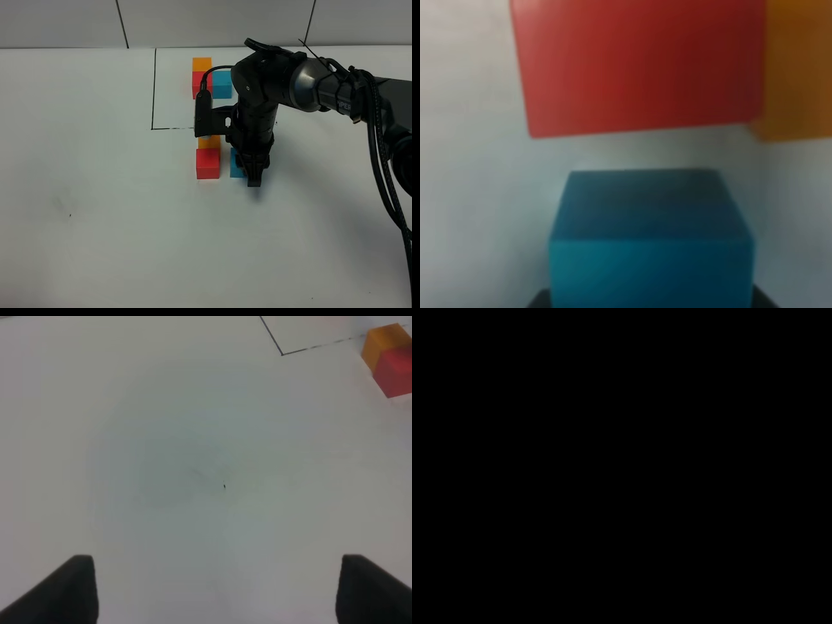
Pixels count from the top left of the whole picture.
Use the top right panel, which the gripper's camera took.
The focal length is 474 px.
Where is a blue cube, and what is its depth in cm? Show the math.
Location: (650, 269)
Edge pixels: (549, 274), (752, 274)
Size in pixels = 752 - 549 = 203 px
True size: about 4.0 cm
Depth = focal length * true size / size in pixels = 474 * 4.0 / 203 = 9.3 cm
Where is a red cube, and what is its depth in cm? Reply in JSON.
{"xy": [635, 66], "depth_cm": 8.7}
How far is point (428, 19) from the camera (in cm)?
10.6
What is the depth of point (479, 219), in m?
0.124
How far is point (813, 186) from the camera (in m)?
0.130
